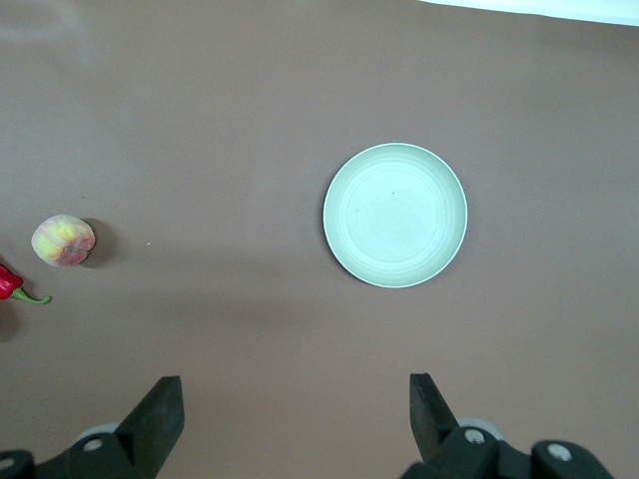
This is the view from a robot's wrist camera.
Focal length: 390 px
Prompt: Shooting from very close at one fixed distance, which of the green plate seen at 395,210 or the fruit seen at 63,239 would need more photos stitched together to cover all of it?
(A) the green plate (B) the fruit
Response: (A)

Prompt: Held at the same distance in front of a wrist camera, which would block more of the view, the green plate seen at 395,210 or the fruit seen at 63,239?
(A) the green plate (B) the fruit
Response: (A)

